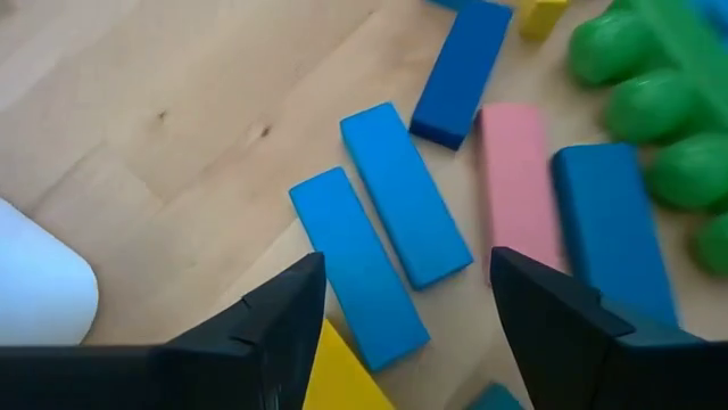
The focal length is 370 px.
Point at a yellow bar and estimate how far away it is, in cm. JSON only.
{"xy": [342, 386], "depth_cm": 12.7}
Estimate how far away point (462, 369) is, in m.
0.143
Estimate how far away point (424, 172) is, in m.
0.149
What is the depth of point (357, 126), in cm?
15.4
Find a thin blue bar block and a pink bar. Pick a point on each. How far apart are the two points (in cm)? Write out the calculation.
Thin blue bar block: at (428, 243), depth ≈ 14.2 cm
Pink bar: at (519, 210), depth ≈ 14.5 cm
Gap in the image plane ≈ 3.8 cm
Depth gap = 14.5 - 14.2 = 0.3 cm
Distance = sqrt(gap in the image plane^2 + depth gap^2) = sqrt(3.8^2 + 0.3^2) = 3.8 cm
